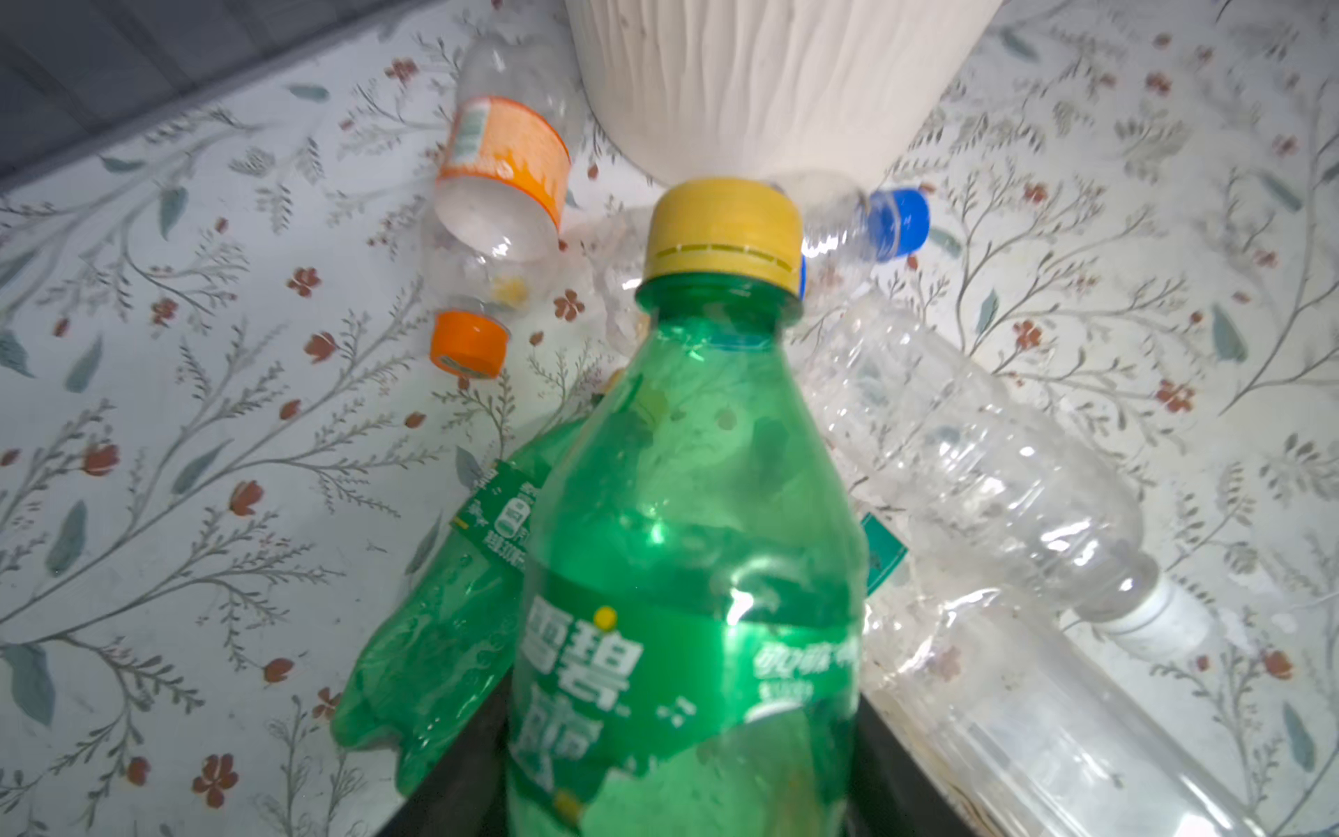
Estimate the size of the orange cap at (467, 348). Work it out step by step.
Real span ≈ 2.6 cm
Endpoints: (461, 376), (476, 314)
Apparent span = sqrt((476 - 461)^2 + (376 - 314)^2) = 64 px
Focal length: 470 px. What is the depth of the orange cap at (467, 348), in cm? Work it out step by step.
Distance from the camera = focal length * real span / apparent span = 470 * 2.6 / 64 = 19.1 cm
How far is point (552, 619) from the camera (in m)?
0.07
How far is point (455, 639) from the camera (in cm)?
16.3
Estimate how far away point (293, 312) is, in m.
0.24
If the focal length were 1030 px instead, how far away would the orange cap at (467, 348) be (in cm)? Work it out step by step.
Distance from the camera = focal length * real span / apparent span = 1030 * 2.6 / 64 = 41.8 cm
